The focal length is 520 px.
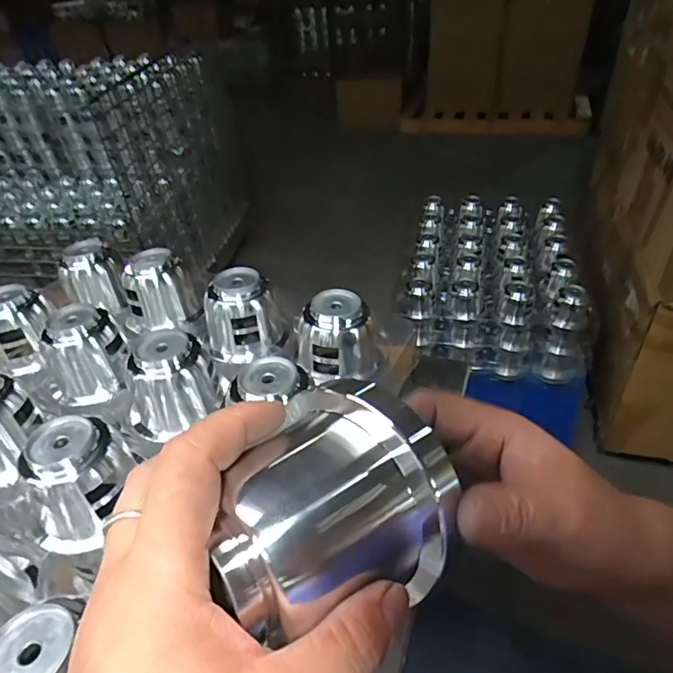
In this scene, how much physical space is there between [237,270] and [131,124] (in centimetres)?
178.6

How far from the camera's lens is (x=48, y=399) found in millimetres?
504

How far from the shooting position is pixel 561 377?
49.96 inches

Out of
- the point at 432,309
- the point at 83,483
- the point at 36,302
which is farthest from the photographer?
the point at 432,309

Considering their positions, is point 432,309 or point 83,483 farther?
point 432,309

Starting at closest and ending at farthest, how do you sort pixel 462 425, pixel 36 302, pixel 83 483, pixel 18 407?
pixel 462 425 → pixel 83 483 → pixel 18 407 → pixel 36 302

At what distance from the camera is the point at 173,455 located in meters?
0.15

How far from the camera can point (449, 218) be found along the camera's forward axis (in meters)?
1.66

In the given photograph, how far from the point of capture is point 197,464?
149mm

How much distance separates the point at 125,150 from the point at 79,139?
1.405 ft

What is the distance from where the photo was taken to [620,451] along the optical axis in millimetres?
1407

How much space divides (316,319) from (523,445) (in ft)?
0.86

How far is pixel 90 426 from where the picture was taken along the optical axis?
369 mm

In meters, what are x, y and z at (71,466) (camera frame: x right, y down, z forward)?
(-0.181, 0.089, 0.352)

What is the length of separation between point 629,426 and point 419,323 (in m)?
0.60

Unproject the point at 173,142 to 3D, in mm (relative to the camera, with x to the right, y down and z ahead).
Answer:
(-673, -802, 2130)

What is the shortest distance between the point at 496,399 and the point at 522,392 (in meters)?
0.06

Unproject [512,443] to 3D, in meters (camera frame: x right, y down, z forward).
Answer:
(0.074, 0.045, 0.217)

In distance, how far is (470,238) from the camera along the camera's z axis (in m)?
1.45

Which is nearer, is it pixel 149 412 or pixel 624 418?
pixel 149 412

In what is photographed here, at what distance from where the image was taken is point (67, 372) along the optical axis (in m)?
0.48

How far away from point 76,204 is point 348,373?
75.35 inches

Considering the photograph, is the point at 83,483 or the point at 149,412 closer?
the point at 83,483
